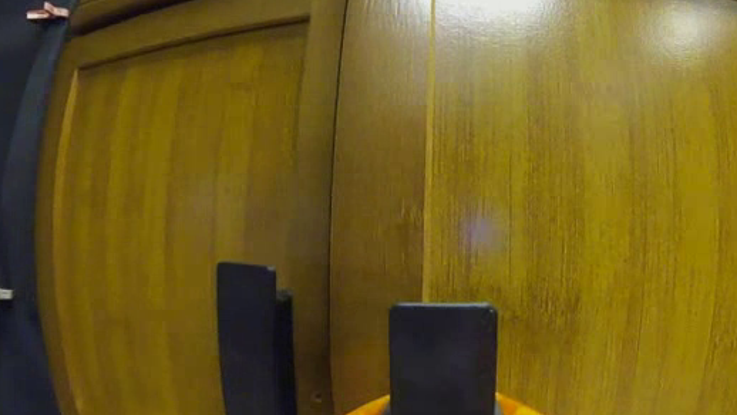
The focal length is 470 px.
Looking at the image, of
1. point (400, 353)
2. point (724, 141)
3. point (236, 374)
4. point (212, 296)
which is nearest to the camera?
point (400, 353)

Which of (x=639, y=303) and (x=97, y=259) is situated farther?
(x=97, y=259)

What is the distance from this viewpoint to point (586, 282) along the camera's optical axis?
0.520ft

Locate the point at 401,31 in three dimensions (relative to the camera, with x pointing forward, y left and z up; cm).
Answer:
(17.4, -1.2, 8.1)

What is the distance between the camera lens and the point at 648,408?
14.8 cm

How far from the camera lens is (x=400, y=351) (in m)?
0.113

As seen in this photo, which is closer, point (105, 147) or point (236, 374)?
point (236, 374)

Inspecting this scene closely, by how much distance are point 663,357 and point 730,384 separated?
0.143 feet

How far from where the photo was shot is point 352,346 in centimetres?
16.9

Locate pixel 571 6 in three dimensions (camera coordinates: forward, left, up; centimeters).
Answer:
(16.2, -8.3, 9.7)

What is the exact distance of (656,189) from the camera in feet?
0.503

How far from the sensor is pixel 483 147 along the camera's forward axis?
16.7 cm

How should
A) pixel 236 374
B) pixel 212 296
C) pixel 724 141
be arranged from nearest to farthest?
pixel 724 141
pixel 236 374
pixel 212 296

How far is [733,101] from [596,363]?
141 mm

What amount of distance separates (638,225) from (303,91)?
17.4 centimetres

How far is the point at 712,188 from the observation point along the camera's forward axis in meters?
0.148

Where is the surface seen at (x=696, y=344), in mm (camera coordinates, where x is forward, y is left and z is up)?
(146, -133, -67)

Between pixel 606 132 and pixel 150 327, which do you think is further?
pixel 150 327

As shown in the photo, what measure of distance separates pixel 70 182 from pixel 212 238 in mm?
145

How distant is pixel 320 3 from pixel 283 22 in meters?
0.024

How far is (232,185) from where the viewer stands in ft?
0.791

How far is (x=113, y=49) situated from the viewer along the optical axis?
0.280 metres

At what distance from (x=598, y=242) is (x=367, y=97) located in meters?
0.111
